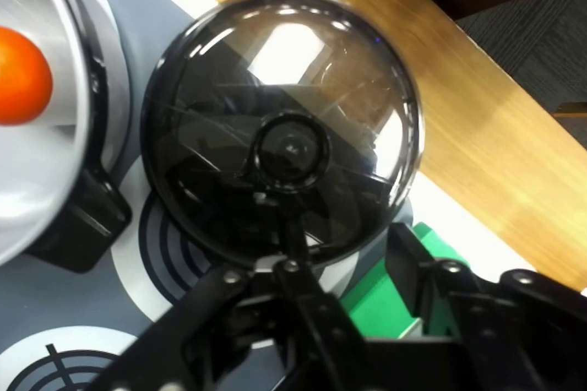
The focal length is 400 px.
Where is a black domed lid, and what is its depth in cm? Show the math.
Position in the image: (282, 131)
Opposite edges: (142, 133), (422, 133)
Apparent span = 422 - 142 = 280 px
Real span ~ 11.8 cm
Distance from the camera = focal length * real span / apparent span = 400 * 11.8 / 280 = 16.9 cm
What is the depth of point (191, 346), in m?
0.092
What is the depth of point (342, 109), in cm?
17.1
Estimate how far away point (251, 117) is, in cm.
16.6
